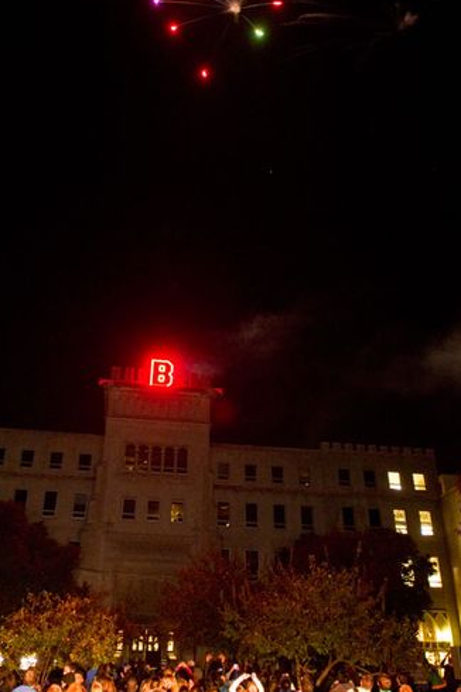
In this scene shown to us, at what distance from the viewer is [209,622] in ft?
103

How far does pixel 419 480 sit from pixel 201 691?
43.4 metres

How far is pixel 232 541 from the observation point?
1774 inches

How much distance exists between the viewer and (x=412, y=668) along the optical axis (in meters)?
18.7

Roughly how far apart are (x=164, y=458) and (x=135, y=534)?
6378 mm

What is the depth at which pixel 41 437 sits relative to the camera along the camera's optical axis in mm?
47268

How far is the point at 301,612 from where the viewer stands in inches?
714

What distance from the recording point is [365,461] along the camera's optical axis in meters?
49.9

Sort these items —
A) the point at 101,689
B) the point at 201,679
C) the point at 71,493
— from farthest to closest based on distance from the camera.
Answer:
the point at 71,493 > the point at 201,679 > the point at 101,689

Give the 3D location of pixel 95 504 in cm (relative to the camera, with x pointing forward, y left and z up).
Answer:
(4385, 989, -1175)

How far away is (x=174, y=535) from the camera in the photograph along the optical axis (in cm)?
4308

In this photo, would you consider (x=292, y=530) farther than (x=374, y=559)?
Yes

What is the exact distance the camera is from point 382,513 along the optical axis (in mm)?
47646

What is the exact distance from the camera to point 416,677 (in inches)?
681

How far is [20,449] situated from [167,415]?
1177 centimetres

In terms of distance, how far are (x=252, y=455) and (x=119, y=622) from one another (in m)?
18.1

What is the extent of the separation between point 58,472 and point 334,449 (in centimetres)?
2198

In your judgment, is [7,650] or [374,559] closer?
[7,650]

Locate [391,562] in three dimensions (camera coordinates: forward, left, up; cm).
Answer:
(3806, -994, -1359)

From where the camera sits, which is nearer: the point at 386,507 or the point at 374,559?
the point at 374,559

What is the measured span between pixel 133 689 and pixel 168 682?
692 mm

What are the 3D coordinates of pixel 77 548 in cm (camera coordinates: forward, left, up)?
(4049, 1045, -1392)

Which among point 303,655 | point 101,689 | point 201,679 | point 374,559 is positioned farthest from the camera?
point 374,559
